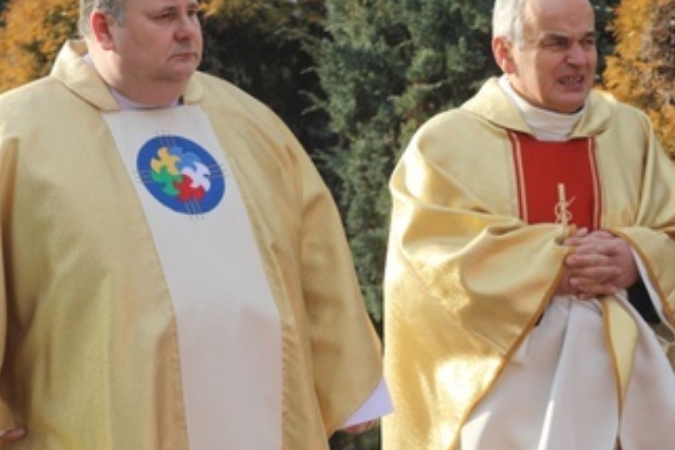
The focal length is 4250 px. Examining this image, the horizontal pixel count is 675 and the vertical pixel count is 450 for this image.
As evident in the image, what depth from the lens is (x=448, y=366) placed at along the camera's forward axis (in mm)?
11173

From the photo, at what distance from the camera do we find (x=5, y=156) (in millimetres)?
9315

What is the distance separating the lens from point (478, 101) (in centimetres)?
1144

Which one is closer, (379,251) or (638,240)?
(638,240)

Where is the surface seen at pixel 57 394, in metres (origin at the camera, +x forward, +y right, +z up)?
(9.30, -0.61, -0.37)

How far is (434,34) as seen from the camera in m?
15.6

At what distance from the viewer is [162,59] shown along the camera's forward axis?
9401mm

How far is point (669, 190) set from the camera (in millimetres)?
11374

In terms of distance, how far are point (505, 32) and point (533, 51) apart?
13 cm

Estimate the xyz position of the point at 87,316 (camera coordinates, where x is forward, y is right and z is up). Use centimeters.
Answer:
(928, -54, -20)

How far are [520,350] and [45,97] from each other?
6.31 ft

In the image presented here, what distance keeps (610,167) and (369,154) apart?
16.5 feet

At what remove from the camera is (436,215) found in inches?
440

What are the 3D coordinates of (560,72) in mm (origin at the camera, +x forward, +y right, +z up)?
(11074, 581, 398)

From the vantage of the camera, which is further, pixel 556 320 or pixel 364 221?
pixel 364 221

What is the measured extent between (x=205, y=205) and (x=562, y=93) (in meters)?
1.85

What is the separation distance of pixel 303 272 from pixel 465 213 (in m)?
1.31

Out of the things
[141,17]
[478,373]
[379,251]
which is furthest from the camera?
[379,251]

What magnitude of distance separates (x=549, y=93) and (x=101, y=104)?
1.95 metres

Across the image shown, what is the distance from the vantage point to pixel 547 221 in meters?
11.2

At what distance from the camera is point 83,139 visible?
9.44m

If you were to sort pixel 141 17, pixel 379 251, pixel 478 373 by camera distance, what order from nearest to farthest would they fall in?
pixel 141 17 → pixel 478 373 → pixel 379 251

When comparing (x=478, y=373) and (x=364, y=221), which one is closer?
(x=478, y=373)
